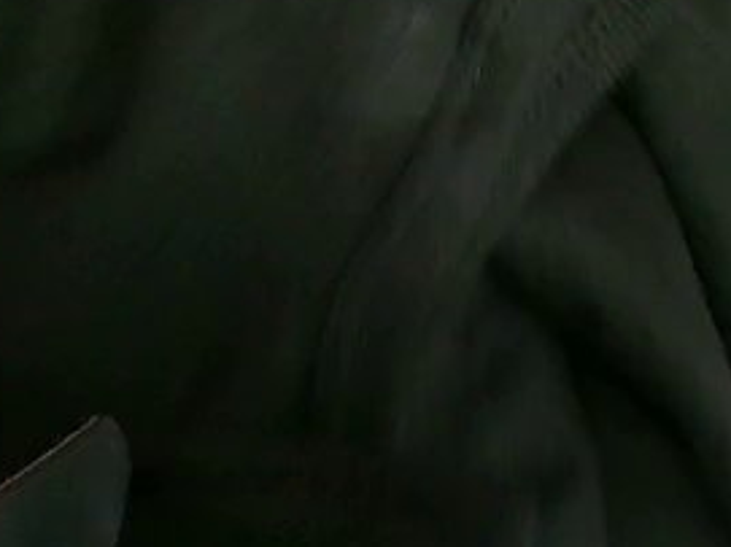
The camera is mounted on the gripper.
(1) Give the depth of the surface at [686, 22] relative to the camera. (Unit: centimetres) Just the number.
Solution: 18.6
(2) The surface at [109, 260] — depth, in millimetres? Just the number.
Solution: 163
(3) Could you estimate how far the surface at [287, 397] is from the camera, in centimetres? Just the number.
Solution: 16.5
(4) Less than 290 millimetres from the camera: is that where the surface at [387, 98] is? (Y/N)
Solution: Y.
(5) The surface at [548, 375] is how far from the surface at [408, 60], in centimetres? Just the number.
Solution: 6.8
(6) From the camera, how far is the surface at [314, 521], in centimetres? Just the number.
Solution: 15.7
